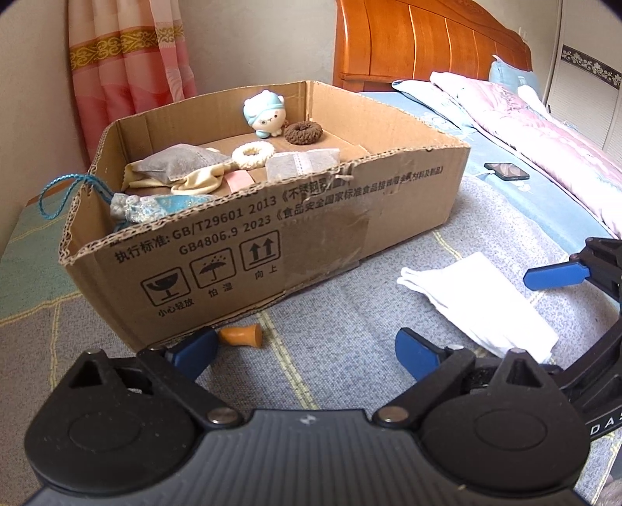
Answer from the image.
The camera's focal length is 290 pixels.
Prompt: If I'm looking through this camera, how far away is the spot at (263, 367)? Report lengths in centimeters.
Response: About 14.4 cm

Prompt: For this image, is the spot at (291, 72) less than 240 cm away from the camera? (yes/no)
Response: Yes

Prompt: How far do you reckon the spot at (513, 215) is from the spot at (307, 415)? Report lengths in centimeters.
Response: About 29.5 cm

